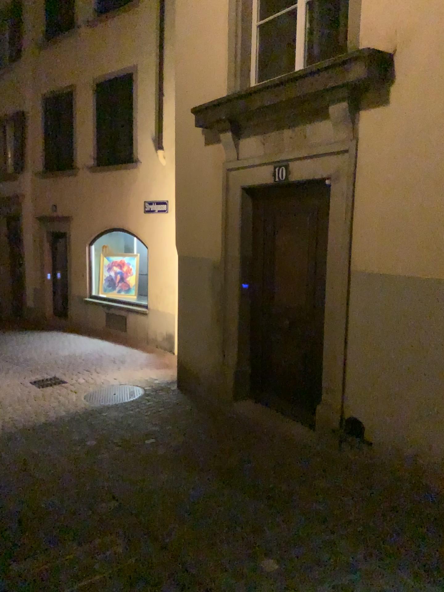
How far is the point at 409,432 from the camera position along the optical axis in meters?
3.62

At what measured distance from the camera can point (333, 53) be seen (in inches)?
160

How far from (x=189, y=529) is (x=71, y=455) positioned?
60.9 inches

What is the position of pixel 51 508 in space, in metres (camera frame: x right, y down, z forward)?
(-1.12, 1.44, 3.25)

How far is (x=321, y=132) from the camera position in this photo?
4168mm

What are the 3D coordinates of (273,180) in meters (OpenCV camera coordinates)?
(0.49, -1.04, 4.72)

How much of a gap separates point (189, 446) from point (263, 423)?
34.0 inches

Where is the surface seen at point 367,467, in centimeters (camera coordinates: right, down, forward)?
(112, 136, 379)

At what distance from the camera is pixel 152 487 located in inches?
138

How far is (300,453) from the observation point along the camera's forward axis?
161 inches

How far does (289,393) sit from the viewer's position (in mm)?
4957

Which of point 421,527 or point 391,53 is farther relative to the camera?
point 391,53

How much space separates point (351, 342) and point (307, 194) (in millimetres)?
1421

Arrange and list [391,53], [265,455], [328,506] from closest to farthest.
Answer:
1. [328,506]
2. [391,53]
3. [265,455]

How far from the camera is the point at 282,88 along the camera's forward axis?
13.6ft

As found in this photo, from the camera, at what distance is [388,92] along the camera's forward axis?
11.8ft

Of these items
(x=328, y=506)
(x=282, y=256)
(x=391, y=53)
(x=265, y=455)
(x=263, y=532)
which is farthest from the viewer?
(x=282, y=256)

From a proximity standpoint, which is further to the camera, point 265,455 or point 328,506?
point 265,455

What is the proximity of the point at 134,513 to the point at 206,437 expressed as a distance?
4.61 feet

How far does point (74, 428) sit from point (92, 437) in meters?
0.31

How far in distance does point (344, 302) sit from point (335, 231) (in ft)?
1.97

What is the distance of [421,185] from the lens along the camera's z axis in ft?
11.2

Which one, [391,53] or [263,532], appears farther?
[391,53]
